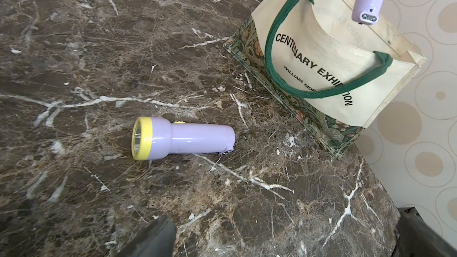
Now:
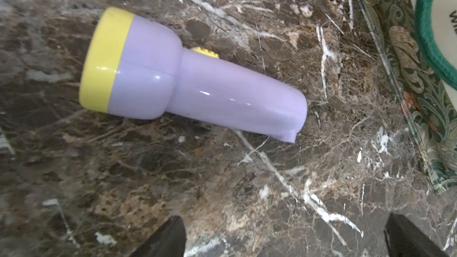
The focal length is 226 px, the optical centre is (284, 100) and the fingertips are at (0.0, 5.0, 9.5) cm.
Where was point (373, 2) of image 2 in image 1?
[258, 70]
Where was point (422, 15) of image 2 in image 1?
[270, 72]
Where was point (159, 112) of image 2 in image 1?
[167, 152]
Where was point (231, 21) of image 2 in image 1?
[183, 107]
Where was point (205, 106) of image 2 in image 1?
[185, 145]
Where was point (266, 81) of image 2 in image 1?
[209, 126]
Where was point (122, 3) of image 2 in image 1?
[131, 117]
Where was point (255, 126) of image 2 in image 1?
[211, 147]
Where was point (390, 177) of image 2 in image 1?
[302, 157]
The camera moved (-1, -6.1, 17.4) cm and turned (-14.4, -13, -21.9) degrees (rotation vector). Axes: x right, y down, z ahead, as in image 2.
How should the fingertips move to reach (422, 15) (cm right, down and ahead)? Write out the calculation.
In image 1: (270, 72)
Lens distortion: small
With the camera's turn undone = (270, 72) rotated by (14.4, 13, 21.9) degrees = (345, 18)
Disparity in x = 345 − 422 = -77 px
Pixels from centre = 345 − 284 = 61 px
Depth = (focal length × move right − pixels from centre × move ahead) / disparity = (226 × (-1) − 61 × 17.4) / (-77) = (-226 − 1061.4) / (-77) = -1287.4 / (-77) = 16.7 cm
Right of the camera ≈ 10.2 cm
Down from the camera ≈ -5.9 cm
From the fingertips = (right, down, depth) − fingertips = (10.2, -5.9, 16.7) − (0.0, 5.0, 9.5) = (10.2, -10.9, 7.2) cm
Between the fingers? no
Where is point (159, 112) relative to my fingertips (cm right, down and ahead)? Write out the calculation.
In image 1: (167, 152)
Lens distortion: small
With the camera's turn undone = (167, 152) rotated by (14.4, 13, 21.9) degrees = (226, 60)
Disparity in x = 226 − 159 = 67 px
Pixels from centre = 226 − 284 = -58 px
Depth = (focal length × move right − pixels from centre × move ahead) / disparity = (226 × (-1) − (-58) × 17.4) / 67 = (-226 − (-1009.2)) / 67 = 783.2 / 67 = 11.7 cm
Right of the camera = (x − centre x) × depth / focal length = (159 − 284) × 11.7 / 226 = -6.5 cm
Down from the camera = (y − centre y) × depth / focal length = (112 − 100) × 11.7 / 226 = 0.6 cm
From the fingertips = (right, down, depth) − fingertips = (-6.5, 0.6, 11.7) − (0.0, 5.0, 9.5) = (-6.5, -4.4, 2.2) cm
Between the fingers? no
